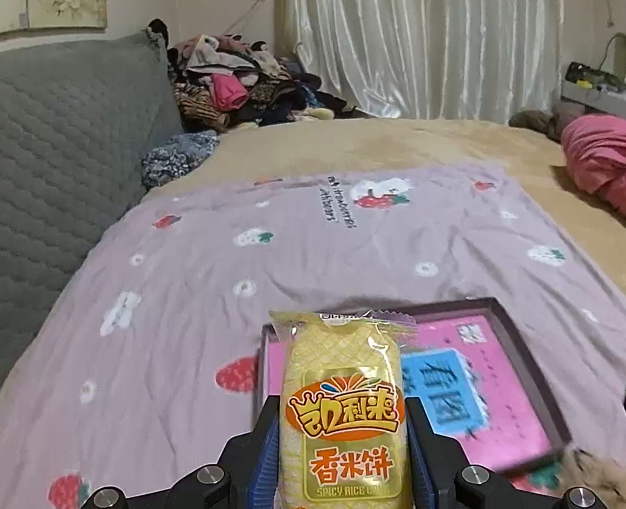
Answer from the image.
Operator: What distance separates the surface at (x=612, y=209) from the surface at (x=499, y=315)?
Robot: The surface at (x=612, y=209) and the surface at (x=499, y=315) sit about 65.3 centimeters from each other.
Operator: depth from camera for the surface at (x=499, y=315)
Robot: Measured from the camera, the surface at (x=499, y=315) is 41.8 centimeters away.
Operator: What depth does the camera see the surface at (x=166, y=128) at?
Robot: The surface at (x=166, y=128) sits 134.3 centimeters from the camera.
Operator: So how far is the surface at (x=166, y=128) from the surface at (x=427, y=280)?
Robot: The distance of the surface at (x=166, y=128) from the surface at (x=427, y=280) is about 127.1 centimeters.
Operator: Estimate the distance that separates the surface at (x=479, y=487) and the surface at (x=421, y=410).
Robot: Going straight from the surface at (x=479, y=487) to the surface at (x=421, y=410) covers 3.9 centimeters.
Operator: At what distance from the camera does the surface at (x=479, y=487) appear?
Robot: From the lens, the surface at (x=479, y=487) is about 6.1 centimeters away.
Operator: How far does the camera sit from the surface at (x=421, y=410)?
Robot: The estimated depth of the surface at (x=421, y=410) from the camera is 10.0 centimeters.
